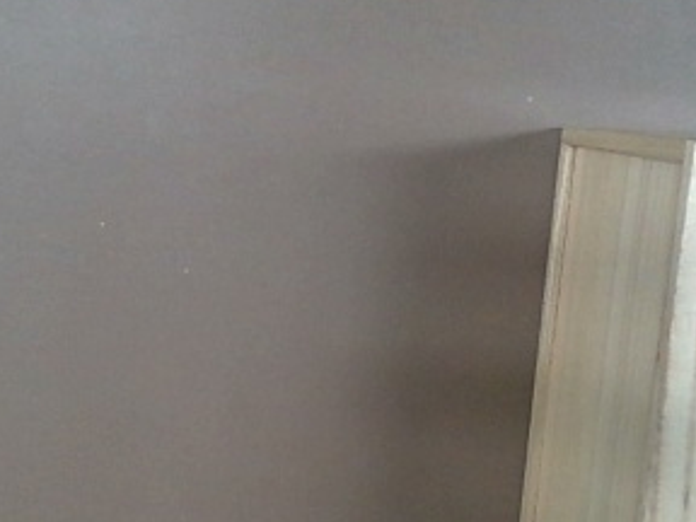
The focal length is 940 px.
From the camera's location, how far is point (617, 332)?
1.731 feet

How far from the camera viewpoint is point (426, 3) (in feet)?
2.062

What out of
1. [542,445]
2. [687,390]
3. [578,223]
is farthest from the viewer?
[542,445]

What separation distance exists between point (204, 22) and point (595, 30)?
26.0 cm

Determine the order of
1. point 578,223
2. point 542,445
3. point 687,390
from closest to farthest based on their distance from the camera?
point 687,390 < point 578,223 < point 542,445

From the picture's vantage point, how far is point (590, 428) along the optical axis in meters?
0.561

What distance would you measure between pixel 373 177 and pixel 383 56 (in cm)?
8.1

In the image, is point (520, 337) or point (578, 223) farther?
point (520, 337)

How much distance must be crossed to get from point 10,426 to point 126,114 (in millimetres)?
239

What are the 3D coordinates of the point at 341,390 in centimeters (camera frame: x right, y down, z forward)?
(-0.5, 9.2, 66.7)

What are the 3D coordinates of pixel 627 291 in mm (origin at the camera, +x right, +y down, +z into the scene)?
(149, 16, 514)

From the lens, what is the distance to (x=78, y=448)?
26.08 inches

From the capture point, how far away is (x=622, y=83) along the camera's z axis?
0.644m

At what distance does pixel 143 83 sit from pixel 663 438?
0.391m

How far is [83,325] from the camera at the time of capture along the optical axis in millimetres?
649

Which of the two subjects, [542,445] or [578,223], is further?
[542,445]

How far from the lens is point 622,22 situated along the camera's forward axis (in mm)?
638

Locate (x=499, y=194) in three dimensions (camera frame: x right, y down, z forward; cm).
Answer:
(10.2, -4.5, 65.1)

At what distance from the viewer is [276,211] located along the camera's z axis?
25.36 inches

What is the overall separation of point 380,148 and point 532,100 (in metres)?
0.107

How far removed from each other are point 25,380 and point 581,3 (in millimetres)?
461

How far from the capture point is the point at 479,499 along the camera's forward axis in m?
0.685

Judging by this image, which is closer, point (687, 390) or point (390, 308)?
point (687, 390)
